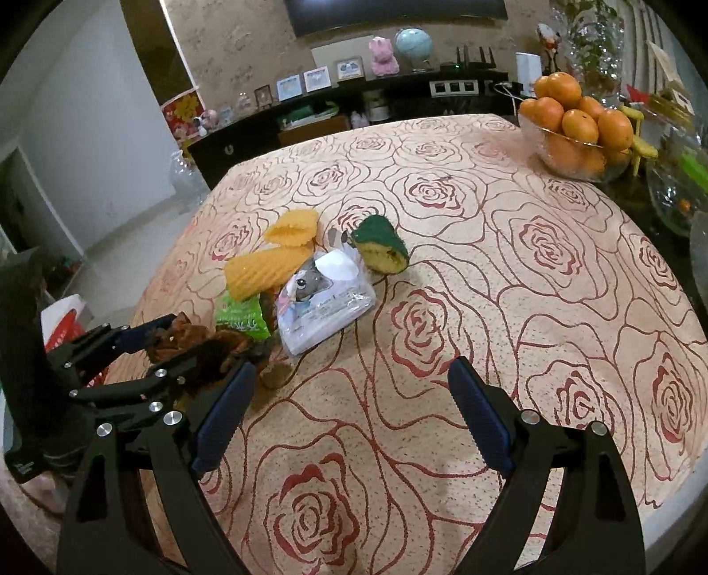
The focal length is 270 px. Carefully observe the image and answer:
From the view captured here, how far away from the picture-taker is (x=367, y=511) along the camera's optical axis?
11.0cm

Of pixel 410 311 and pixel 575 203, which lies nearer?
pixel 410 311

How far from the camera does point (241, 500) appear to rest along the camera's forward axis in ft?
0.40

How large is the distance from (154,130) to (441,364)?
2337 mm

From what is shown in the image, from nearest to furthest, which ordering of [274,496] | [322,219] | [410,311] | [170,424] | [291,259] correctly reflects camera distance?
[170,424], [274,496], [410,311], [291,259], [322,219]

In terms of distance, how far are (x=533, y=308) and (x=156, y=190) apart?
260.4 cm

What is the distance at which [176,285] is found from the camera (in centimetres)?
29.6

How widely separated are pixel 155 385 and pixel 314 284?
121 millimetres

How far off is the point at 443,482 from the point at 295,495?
0.08 metres

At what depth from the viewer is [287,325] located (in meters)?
0.18

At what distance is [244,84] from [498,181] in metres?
1.74

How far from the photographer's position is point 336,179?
36.9cm

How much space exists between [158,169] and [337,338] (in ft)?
7.77

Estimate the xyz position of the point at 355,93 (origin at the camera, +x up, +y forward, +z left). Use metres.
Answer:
(1.005, 1.159, -0.011)

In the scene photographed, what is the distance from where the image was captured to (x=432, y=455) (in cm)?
12.4

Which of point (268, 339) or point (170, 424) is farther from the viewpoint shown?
point (268, 339)

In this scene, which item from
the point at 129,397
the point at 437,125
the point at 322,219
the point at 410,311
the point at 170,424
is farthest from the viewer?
the point at 437,125

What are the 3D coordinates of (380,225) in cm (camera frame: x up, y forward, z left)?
(5.1, 21.9, -2.1)

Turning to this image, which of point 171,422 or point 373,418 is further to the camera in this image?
point 373,418

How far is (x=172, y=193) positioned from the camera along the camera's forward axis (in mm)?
1837

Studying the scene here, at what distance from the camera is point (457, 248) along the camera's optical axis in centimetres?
22.4

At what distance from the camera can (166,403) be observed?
0.345ft

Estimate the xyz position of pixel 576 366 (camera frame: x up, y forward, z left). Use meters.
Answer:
(-0.051, 0.128, -0.145)
